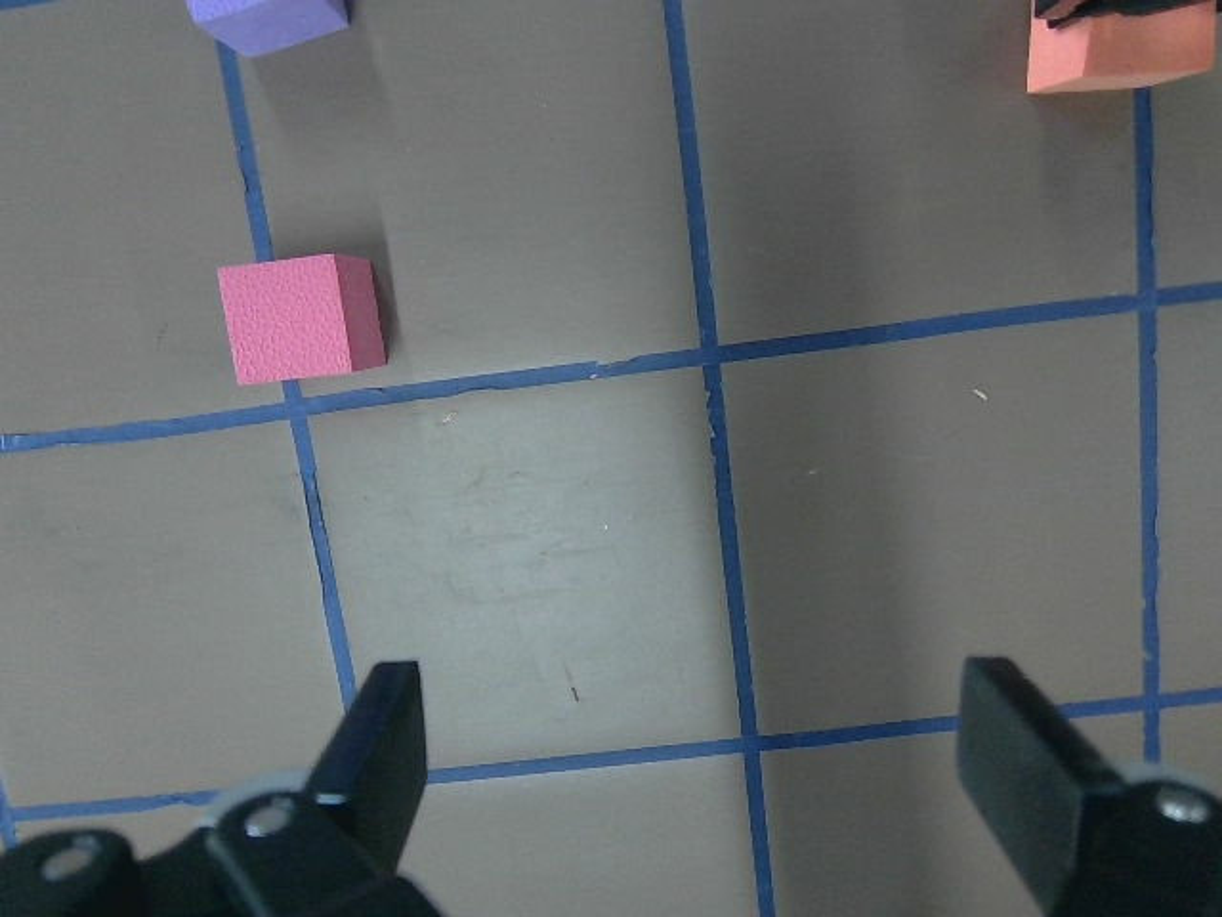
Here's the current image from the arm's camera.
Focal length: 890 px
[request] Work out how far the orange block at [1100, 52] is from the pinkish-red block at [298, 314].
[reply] 40 cm
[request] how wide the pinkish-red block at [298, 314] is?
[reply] 8 cm
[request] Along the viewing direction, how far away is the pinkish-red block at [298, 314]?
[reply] 44 cm
